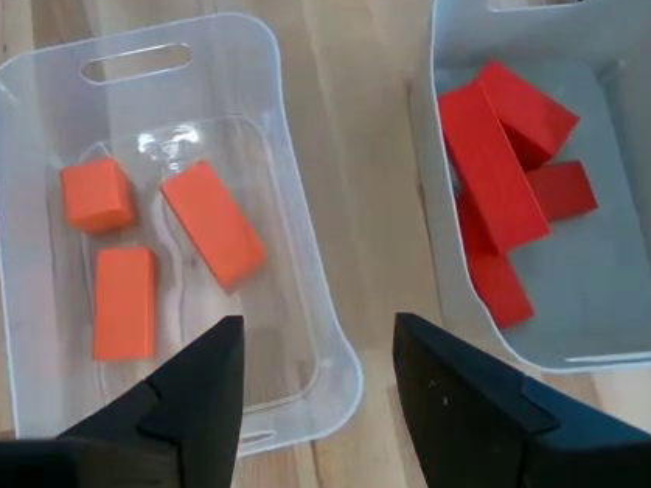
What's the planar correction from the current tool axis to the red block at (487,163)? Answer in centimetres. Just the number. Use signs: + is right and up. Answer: 10.2, 0.4
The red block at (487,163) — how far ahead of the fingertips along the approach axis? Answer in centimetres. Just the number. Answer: 17.2
